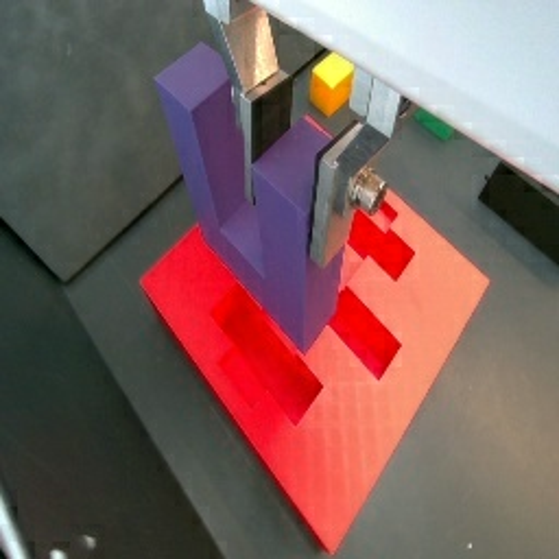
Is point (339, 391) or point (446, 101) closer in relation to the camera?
point (446, 101)

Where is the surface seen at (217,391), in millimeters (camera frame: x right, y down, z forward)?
(-45, 66, 275)

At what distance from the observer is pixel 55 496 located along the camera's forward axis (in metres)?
0.19

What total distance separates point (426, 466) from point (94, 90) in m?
0.43

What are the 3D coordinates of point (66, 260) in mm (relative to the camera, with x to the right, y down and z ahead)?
(-220, -17, 361)

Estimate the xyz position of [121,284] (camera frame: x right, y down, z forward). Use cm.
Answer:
(-16.4, 0.3, 36.9)

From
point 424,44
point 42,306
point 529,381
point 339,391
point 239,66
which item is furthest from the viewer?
point 529,381

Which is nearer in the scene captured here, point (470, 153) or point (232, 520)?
point (232, 520)

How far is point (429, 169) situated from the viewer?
1.419ft

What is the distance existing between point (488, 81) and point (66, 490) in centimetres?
24.1

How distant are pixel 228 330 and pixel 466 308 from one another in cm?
22.1

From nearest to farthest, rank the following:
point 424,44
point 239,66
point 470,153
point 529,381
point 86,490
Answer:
1. point 424,44
2. point 239,66
3. point 86,490
4. point 529,381
5. point 470,153

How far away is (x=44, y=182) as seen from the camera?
1.125 ft

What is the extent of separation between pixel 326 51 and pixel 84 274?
41.6 cm

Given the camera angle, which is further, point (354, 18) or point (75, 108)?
point (75, 108)

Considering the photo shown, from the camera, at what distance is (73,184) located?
1.170ft

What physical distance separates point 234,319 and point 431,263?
0.19m

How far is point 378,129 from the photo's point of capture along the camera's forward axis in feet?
0.35

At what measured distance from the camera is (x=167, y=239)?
39.1 cm

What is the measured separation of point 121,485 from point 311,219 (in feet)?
0.66

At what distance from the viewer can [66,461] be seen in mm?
212

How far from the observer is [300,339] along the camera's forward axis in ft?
0.67

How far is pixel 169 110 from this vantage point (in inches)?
7.07
